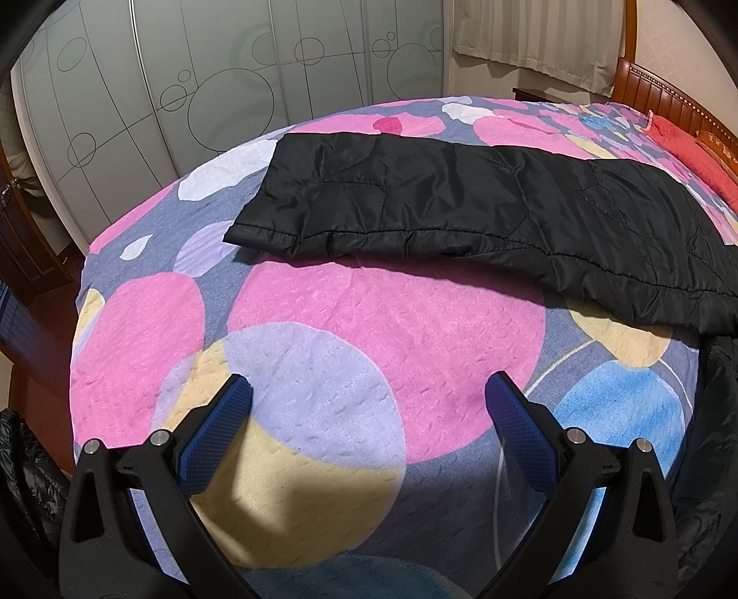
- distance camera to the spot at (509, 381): 91 millimeters.
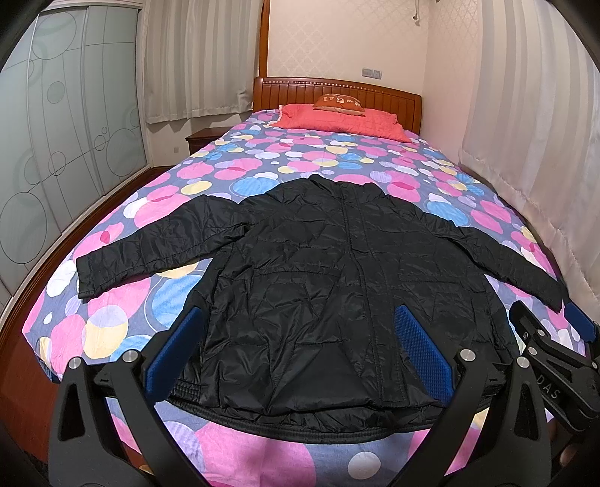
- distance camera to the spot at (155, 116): 1800 millimeters.
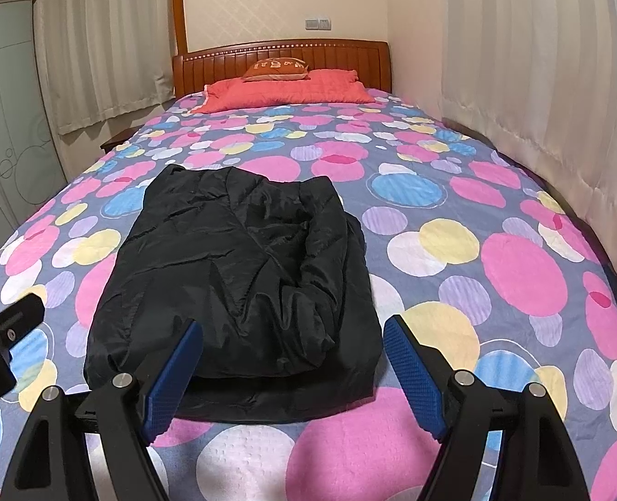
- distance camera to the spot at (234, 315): 182 millimeters.
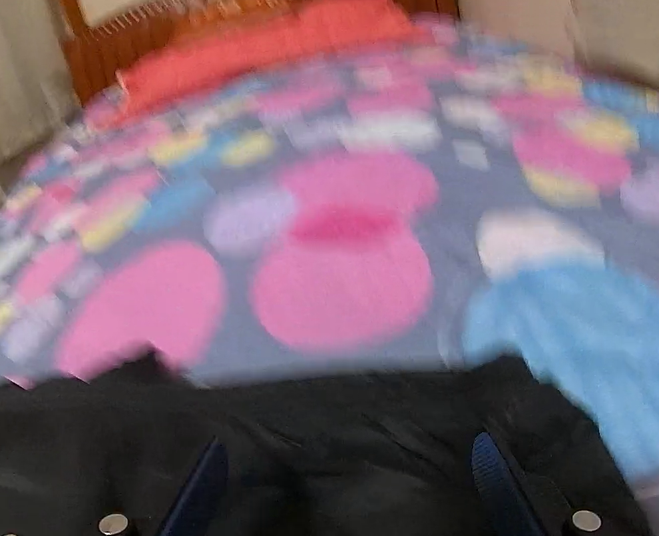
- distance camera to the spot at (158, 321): 280 millimeters.
